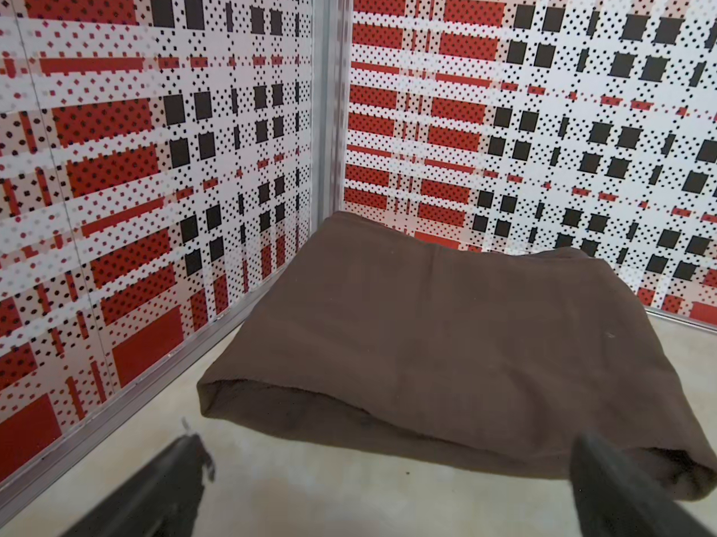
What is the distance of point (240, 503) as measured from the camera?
235 mm

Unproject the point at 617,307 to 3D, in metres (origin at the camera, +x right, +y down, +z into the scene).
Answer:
(0.232, 0.032, 0.330)

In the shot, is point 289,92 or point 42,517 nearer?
point 42,517

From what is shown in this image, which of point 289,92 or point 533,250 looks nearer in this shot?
point 289,92

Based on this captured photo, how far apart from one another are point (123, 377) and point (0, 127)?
20.7cm

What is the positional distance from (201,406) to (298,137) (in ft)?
1.088

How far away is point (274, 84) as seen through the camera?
0.423m

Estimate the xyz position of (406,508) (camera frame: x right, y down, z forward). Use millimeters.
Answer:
(29, 132, 236)

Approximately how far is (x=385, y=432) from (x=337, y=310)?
0.330 ft

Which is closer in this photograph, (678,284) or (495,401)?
(495,401)

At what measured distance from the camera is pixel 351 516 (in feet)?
0.759

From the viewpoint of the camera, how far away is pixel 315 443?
0.269 meters

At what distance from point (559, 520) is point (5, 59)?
40.2 cm

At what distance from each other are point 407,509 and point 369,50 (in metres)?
0.463

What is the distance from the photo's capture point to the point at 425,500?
241mm

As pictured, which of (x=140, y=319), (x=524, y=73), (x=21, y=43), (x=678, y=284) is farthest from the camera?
(x=678, y=284)

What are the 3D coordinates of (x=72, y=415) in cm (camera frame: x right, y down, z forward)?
(-21.9, 10.4, 32.2)

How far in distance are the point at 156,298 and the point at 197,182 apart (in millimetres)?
106

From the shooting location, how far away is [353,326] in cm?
32.0

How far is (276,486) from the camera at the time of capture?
24.4cm

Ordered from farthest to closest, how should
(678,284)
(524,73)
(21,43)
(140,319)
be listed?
(678,284)
(524,73)
(140,319)
(21,43)

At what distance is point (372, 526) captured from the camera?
0.745 feet

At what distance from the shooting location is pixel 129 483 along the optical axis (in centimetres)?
8.1
